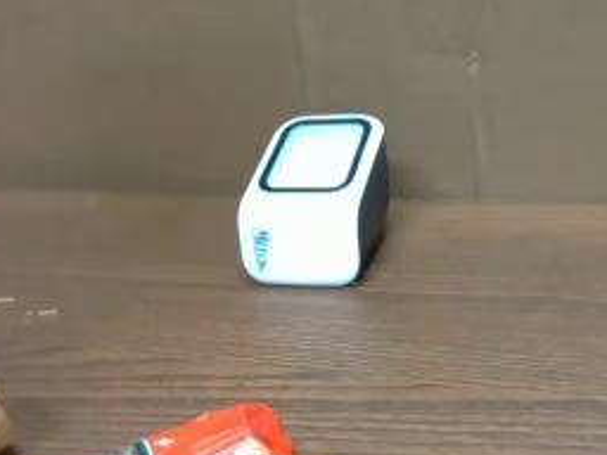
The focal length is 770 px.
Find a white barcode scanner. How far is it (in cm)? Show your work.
Position in the image: (316, 193)
Edges: (243, 200), (387, 200)
Size in pixels = 387 - 243 = 144 px
Physical size ~ 10.6 cm
Distance = focal length * physical size / size in pixels = 770 * 10.6 / 144 = 56.7 cm
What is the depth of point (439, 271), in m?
0.548
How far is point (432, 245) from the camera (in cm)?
58.9
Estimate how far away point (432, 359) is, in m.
0.451
